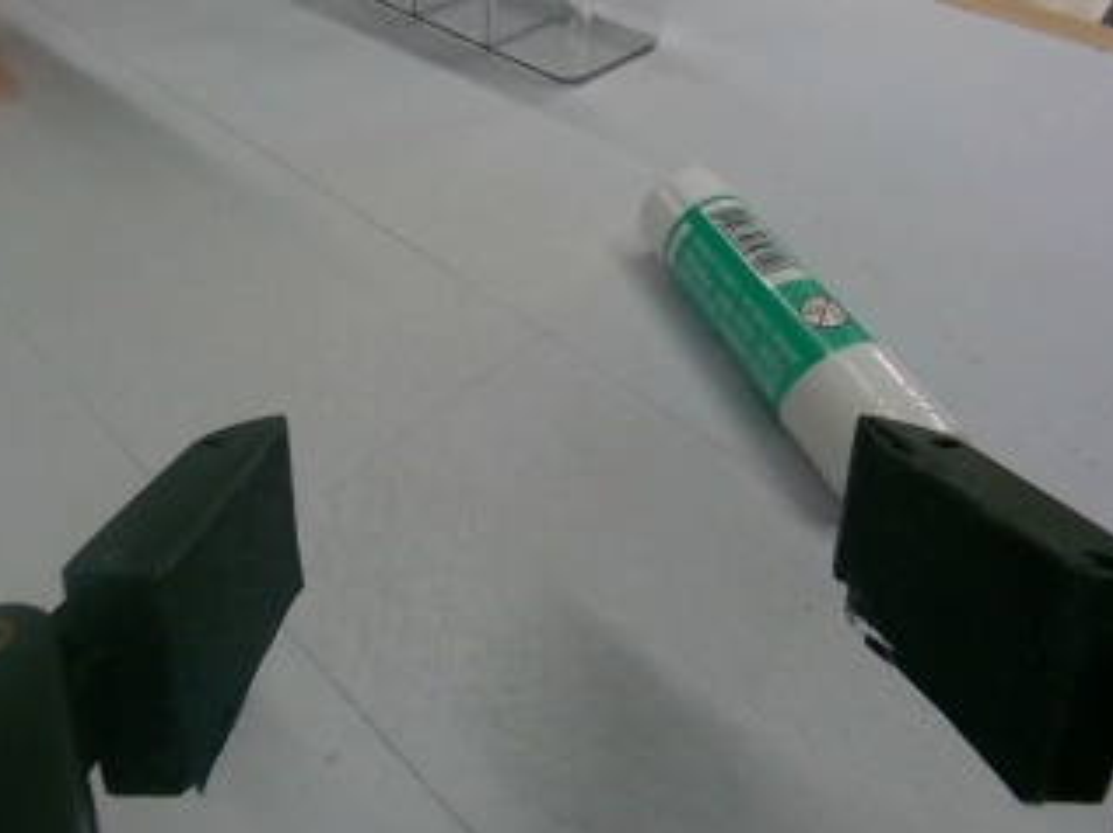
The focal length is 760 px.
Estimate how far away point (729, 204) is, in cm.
18.7
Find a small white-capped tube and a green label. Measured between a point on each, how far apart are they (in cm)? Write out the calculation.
Small white-capped tube: pixel (827, 376), depth ≈ 15.3 cm
Green label: pixel (782, 323), depth ≈ 16.3 cm
Offset in the image plane ≈ 1.3 cm
Depth offset = 16.3 - 15.3 = 1.0 cm
Total distance = sqrt(offset in the image plane^2 + depth offset^2) = sqrt(1.3^2 + 1.0^2) = 1.6 cm
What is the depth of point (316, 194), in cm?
22.8
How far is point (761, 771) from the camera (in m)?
0.125
